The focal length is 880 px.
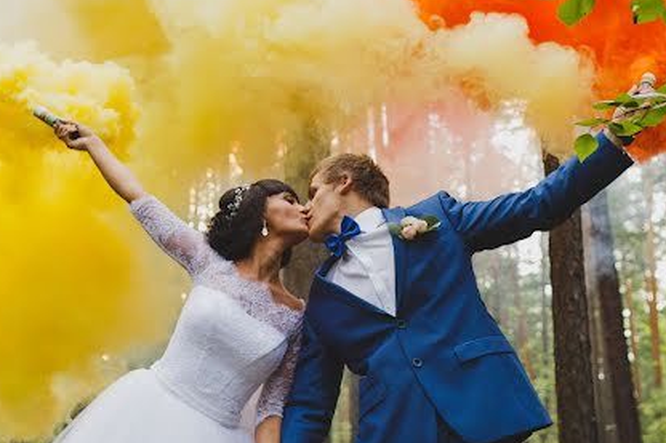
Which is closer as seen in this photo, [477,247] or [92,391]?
[477,247]

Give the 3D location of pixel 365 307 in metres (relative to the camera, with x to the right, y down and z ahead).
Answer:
(0.12, 0.32, 3.36)

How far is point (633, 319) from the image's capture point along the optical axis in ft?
110

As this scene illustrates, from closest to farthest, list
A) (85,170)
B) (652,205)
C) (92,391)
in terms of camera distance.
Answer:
(85,170) < (92,391) < (652,205)

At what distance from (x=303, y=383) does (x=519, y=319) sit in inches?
1075

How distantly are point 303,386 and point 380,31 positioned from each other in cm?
289

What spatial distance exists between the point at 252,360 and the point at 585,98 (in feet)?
8.92

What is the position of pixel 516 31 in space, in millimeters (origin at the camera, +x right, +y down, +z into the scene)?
(1124, -1170, 5296)

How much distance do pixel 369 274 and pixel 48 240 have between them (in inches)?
164

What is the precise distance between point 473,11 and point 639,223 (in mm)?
23795

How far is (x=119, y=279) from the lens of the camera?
7221mm

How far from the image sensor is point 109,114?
5.01 metres

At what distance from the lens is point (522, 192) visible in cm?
328

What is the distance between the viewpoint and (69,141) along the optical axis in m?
4.13

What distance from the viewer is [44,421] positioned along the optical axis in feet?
25.5

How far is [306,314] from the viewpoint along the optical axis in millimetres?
3558

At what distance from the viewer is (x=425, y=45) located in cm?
569

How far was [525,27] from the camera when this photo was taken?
210 inches

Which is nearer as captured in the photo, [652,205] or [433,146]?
[433,146]

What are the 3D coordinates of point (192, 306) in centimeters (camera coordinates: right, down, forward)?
(-59, 35, 371)

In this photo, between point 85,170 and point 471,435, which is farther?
point 85,170

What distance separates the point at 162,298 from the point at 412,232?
4.64 meters

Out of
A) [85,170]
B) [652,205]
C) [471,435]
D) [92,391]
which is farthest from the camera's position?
[652,205]
